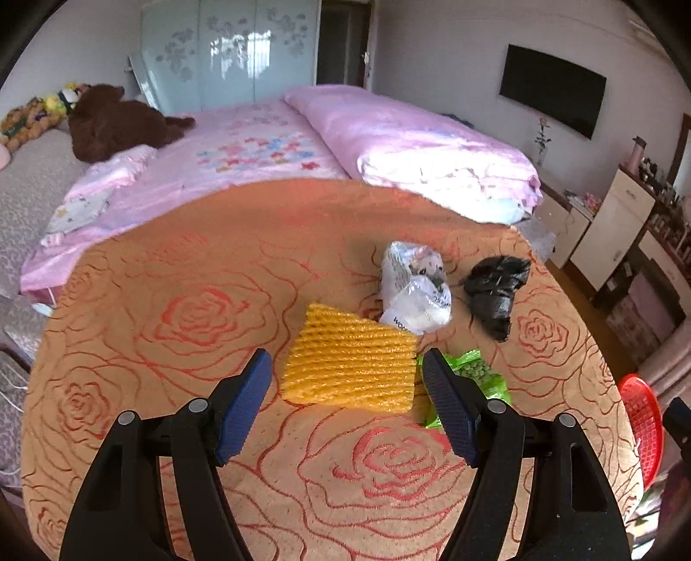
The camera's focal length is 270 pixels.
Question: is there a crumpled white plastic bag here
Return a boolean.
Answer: True

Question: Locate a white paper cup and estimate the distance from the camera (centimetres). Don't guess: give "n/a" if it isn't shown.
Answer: n/a

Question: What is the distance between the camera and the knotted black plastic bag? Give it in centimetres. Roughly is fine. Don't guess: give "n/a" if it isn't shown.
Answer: 19cm.

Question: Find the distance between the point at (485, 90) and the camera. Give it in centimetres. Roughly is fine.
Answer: 165cm.

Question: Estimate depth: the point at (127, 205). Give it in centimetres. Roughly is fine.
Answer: 55cm.

